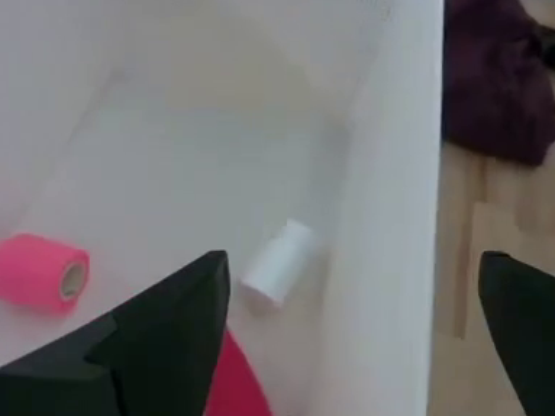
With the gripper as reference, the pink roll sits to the left.
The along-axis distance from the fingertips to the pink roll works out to 0.196 m.
